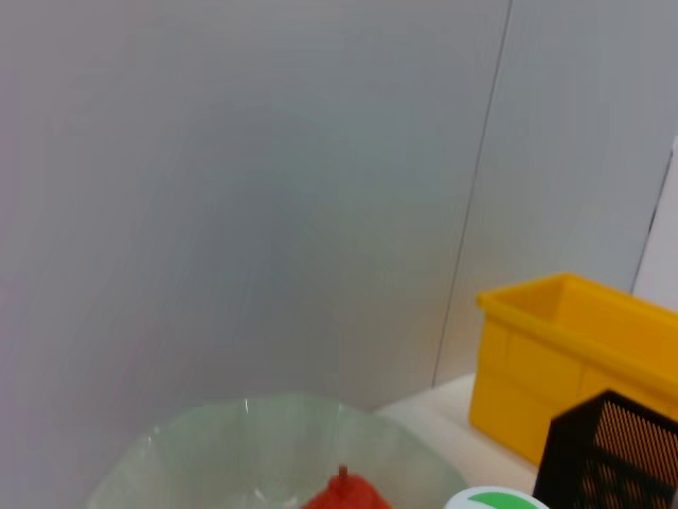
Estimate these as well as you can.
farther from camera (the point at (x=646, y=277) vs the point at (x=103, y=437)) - the point at (x=646, y=277)
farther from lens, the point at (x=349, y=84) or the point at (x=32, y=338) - the point at (x=349, y=84)
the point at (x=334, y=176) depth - 437 mm
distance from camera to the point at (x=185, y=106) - 348 mm
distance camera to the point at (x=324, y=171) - 430 mm
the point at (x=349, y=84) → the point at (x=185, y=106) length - 118 mm
